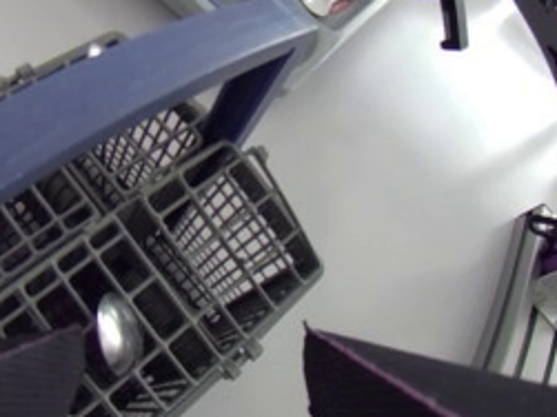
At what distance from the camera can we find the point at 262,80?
16.7 centimetres

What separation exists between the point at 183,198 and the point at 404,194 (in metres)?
0.280

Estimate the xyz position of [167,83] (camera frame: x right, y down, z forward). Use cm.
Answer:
(-2.3, -2.6, 10.1)

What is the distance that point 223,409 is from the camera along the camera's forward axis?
0.293 metres

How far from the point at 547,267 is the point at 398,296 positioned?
6.14 inches

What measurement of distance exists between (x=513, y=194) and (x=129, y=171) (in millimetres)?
442

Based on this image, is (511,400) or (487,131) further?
(487,131)

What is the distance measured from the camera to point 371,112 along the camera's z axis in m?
0.450

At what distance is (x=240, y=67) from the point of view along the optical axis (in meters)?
0.122

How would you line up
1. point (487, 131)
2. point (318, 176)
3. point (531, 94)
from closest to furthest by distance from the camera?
1. point (318, 176)
2. point (487, 131)
3. point (531, 94)

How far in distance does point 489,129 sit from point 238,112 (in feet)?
1.413

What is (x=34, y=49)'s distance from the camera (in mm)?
326

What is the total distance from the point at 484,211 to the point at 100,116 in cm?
45.1

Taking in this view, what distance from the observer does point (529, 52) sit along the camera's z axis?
675 mm

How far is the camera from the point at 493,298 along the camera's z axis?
0.435m

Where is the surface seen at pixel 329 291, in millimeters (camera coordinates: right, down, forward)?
(37, 60, 358)

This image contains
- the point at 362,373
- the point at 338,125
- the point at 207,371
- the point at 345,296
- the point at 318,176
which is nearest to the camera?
the point at 362,373

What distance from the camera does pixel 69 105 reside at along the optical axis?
8.8 cm

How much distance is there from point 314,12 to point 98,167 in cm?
33.6

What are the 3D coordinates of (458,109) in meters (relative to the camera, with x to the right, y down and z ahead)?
(0.197, -0.106, 0.517)

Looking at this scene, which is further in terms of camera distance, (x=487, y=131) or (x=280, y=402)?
(x=487, y=131)

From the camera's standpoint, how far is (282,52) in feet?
0.454
